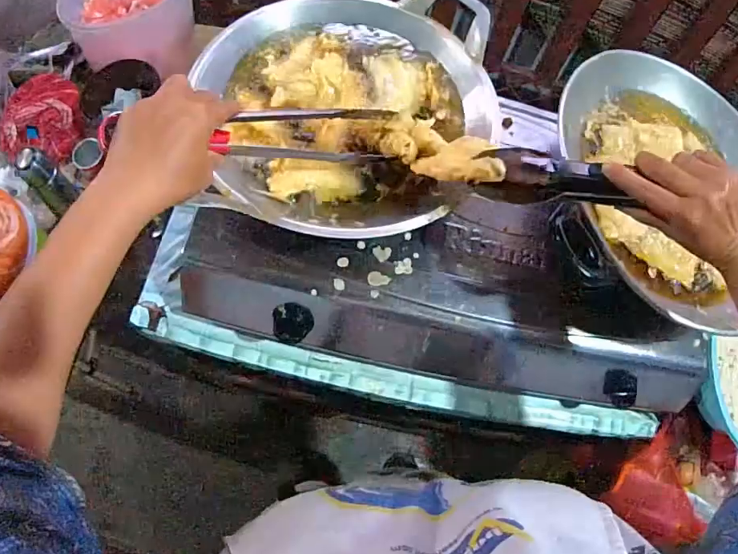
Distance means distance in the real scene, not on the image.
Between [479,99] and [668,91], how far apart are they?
317 mm

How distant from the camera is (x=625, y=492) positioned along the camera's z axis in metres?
0.65

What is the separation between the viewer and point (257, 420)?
1216mm

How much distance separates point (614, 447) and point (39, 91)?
1.30 metres

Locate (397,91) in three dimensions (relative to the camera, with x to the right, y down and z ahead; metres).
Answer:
(0.034, -0.207, 0.528)

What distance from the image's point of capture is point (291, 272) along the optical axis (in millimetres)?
530

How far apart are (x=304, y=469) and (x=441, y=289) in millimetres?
859

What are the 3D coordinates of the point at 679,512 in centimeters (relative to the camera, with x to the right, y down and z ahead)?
(49.3, 37.7, 59.9)

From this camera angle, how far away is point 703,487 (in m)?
0.61

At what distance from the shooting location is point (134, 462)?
1136mm

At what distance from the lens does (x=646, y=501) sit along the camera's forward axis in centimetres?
63.6

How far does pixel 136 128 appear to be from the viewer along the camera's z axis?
0.960 feet

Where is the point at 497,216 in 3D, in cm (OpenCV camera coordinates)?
(15.4, -7.0, 57.3)

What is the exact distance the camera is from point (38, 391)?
23.6cm

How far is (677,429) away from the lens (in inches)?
24.31
